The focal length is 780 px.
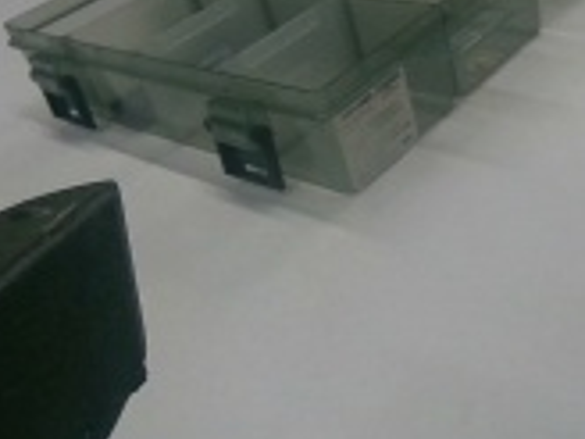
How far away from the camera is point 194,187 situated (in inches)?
11.68

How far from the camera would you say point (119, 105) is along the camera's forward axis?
0.336 meters

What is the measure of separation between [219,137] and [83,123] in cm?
10.1

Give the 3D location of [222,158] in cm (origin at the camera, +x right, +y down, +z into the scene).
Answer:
(-2.2, -2.1, 28.0)

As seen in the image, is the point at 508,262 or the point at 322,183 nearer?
the point at 508,262

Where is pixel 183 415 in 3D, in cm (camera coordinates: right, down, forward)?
(-2.6, 5.0, 20.7)

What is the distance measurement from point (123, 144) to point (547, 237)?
19.3 cm

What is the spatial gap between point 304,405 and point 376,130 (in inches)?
3.93

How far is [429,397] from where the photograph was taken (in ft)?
0.602

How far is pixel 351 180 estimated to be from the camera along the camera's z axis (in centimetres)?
25.6

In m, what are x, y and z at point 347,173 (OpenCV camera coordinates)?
(0.019, -0.015, 0.253)

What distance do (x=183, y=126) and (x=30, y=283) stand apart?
0.779ft

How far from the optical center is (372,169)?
0.855 ft

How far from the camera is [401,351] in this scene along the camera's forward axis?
198 millimetres

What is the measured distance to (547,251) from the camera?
0.209 meters

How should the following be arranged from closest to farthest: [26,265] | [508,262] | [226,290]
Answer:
1. [26,265]
2. [508,262]
3. [226,290]

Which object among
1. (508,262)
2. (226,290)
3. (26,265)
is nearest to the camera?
(26,265)

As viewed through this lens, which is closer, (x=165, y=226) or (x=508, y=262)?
(x=508, y=262)

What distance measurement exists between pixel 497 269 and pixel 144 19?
213 mm

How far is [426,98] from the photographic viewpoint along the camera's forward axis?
0.271 metres

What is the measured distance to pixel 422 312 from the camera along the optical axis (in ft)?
0.679

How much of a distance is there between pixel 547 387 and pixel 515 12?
0.172m

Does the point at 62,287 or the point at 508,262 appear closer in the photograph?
the point at 62,287
